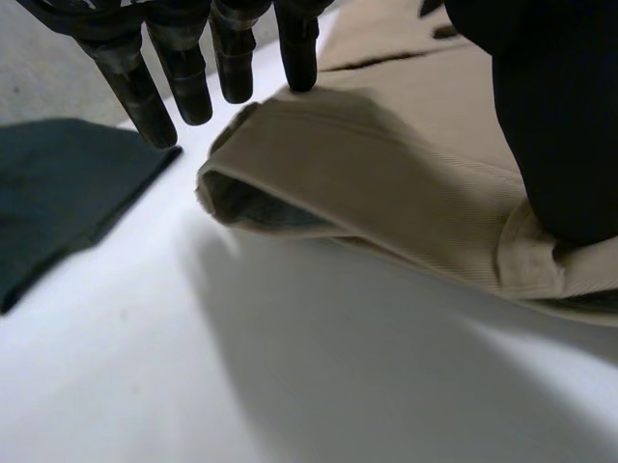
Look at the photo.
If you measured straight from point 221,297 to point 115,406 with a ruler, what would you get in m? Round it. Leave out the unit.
0.06
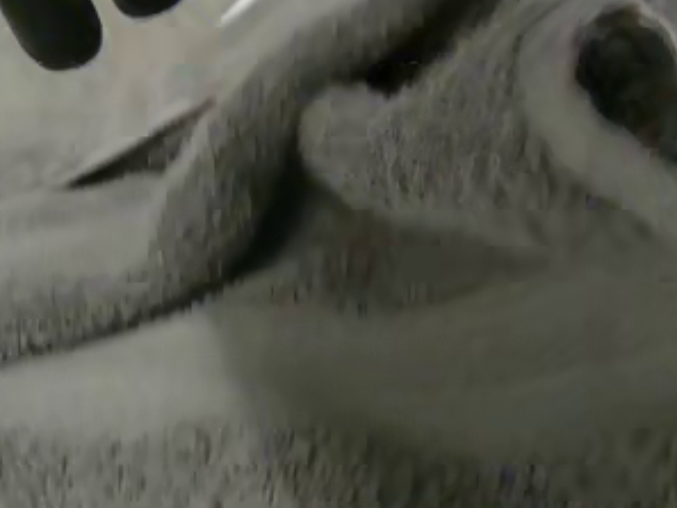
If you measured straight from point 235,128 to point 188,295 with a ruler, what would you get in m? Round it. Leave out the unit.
0.04
